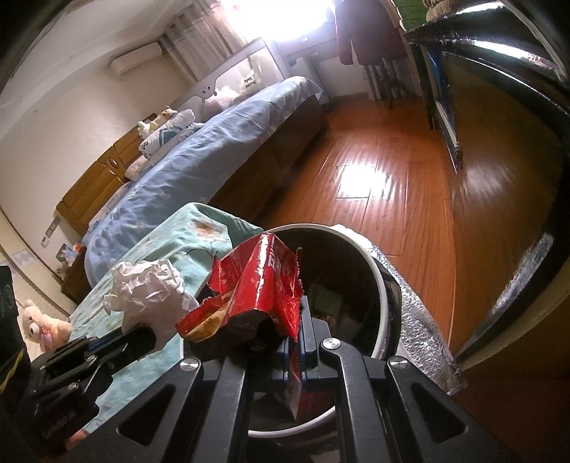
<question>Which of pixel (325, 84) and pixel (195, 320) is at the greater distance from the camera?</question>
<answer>pixel (325, 84)</answer>
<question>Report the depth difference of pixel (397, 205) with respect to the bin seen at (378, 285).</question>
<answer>652 millimeters</answer>
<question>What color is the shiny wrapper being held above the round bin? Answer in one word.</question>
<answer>Red</answer>
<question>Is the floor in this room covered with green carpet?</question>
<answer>No, the floor is shiny reddish-brown wood.</answer>
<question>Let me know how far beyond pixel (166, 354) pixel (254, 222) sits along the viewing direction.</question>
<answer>938 millimeters</answer>
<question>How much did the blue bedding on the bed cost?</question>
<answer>I can't tell the bedding's price from the photo.</answer>
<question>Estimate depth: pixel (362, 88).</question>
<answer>1765 millimeters</answer>
